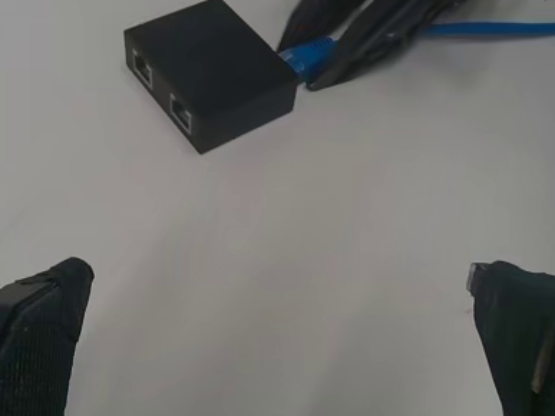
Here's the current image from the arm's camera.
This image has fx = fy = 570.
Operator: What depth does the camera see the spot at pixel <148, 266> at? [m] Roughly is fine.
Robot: 0.18 meters.
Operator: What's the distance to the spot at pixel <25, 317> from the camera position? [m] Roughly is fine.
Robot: 0.07 meters.
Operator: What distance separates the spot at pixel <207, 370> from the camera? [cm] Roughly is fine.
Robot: 16 centimeters.
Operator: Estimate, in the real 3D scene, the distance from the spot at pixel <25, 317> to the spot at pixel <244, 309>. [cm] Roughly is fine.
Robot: 10 centimeters.
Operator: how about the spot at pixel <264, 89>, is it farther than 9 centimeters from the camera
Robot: Yes.
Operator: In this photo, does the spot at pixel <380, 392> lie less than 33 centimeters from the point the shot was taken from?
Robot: Yes.
